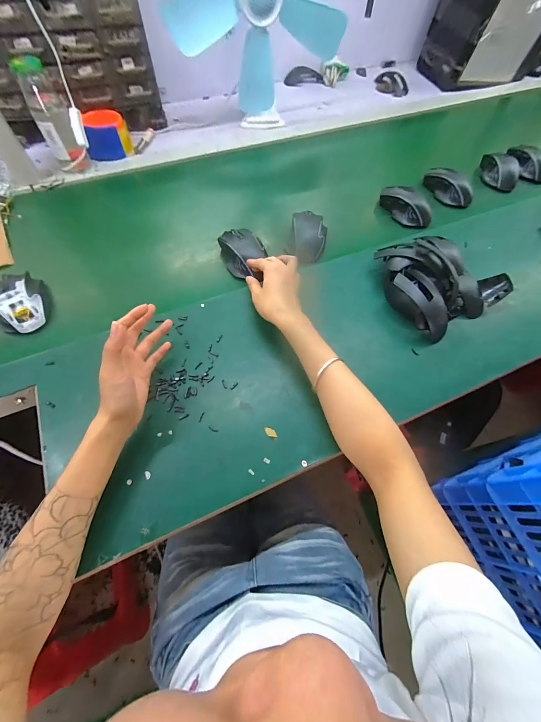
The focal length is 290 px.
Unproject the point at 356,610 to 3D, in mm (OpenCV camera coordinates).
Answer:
(123, 358, 418)

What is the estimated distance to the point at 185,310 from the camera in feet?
1.546

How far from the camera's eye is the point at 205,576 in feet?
1.446

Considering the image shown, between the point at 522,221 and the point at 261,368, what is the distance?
66.9 centimetres

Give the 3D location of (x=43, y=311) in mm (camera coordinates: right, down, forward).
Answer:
(-354, -77, 455)

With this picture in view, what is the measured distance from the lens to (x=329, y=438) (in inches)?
15.17

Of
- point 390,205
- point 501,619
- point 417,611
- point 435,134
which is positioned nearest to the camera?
point 501,619

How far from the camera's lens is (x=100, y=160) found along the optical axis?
0.623m

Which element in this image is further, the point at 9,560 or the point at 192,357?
the point at 192,357

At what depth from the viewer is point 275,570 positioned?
0.434 metres

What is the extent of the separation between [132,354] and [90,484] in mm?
152

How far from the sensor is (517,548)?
44.6cm

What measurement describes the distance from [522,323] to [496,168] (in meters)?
0.429

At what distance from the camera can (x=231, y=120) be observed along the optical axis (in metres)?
0.733

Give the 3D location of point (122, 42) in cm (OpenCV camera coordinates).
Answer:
(-28.3, -61.0, 55.8)

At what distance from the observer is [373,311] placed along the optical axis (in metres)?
0.496

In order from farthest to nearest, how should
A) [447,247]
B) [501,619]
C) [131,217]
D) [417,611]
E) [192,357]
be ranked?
1. [131,217]
2. [447,247]
3. [192,357]
4. [417,611]
5. [501,619]

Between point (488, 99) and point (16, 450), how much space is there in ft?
5.080

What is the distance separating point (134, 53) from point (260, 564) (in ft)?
3.151

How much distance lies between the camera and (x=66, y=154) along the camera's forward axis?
1.908 feet

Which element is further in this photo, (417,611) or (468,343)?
(468,343)

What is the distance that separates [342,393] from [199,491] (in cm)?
21.3

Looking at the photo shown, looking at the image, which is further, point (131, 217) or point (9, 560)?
point (131, 217)
